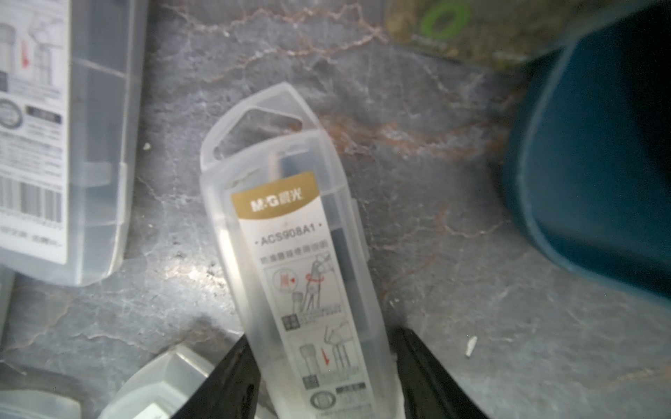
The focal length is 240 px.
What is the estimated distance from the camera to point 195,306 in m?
0.10

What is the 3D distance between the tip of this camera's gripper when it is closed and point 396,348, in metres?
0.03

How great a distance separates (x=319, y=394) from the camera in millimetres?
79

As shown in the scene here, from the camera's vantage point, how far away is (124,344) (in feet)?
0.34

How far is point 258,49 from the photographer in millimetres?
77

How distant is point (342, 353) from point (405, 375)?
1.15 inches

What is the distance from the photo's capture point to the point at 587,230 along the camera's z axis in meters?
0.08

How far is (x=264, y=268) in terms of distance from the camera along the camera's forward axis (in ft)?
0.23

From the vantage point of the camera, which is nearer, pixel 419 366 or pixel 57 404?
pixel 419 366

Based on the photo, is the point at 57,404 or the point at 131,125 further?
the point at 57,404

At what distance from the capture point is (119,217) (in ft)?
0.28

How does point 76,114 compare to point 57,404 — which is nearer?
point 76,114

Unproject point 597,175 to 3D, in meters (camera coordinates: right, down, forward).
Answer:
(0.086, -0.010, 0.075)

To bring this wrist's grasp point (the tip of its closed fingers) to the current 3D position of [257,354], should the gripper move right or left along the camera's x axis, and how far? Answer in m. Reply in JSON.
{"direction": "left", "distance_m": 0.024}

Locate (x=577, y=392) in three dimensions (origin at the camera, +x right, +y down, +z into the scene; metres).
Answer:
(0.103, 0.071, 0.097)

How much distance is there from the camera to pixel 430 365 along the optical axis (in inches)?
2.85

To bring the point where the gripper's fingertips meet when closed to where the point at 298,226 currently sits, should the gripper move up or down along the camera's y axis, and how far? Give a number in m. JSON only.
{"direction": "up", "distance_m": 0.046}

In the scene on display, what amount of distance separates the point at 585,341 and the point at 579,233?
4.6 centimetres

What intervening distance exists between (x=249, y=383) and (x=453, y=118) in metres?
0.11

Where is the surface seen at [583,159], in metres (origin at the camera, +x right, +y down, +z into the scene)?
(0.081, -0.015, 0.075)

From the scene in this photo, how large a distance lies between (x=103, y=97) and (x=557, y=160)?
14.2 cm

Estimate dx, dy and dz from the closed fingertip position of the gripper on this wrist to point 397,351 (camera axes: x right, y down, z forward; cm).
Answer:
(2.7, 0.4, 0.1)

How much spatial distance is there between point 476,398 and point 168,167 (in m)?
0.15

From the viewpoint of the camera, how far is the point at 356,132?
0.08m
